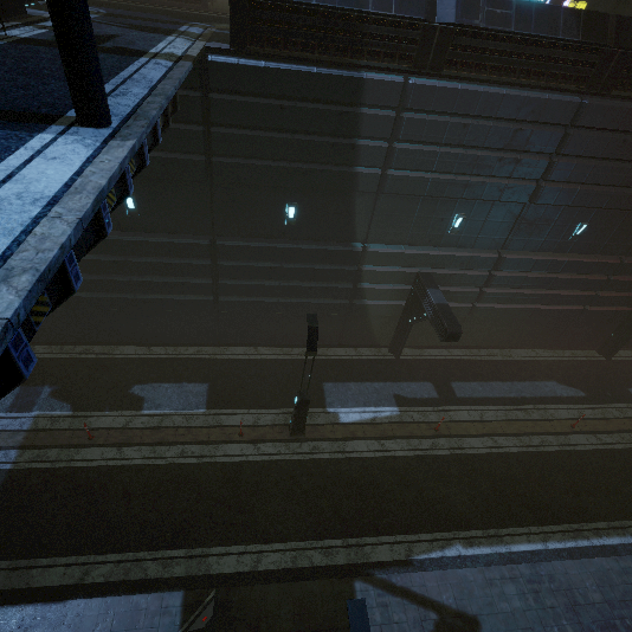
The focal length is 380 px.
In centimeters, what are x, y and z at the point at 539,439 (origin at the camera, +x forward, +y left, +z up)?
(1688, -963, -533)

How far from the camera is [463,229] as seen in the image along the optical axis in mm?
15417

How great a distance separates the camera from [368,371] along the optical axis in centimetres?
1839

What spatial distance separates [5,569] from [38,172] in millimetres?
12981

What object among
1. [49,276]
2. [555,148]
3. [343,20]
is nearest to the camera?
[49,276]

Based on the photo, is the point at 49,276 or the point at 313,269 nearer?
the point at 49,276

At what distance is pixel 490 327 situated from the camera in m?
19.7

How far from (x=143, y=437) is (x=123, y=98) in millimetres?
12270

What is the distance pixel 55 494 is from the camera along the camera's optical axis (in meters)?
12.5

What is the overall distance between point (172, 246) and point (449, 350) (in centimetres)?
1452

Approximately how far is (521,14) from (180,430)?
59.2 ft

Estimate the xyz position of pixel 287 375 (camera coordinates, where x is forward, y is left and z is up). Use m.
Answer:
(17.51, 1.36, -2.73)

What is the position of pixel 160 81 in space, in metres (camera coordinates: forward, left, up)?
(7.05, 2.99, 4.52)

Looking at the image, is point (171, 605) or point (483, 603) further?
point (483, 603)

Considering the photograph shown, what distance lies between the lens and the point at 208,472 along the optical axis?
1379cm

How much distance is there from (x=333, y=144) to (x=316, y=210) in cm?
248

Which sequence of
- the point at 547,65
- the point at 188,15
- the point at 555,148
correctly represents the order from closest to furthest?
the point at 547,65 → the point at 555,148 → the point at 188,15

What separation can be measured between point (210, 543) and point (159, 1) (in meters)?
23.6

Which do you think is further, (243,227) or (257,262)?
(257,262)

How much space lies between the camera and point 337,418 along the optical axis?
53.3ft

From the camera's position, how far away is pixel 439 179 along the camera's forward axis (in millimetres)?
13583

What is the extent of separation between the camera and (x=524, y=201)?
14637mm

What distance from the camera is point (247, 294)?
16142mm
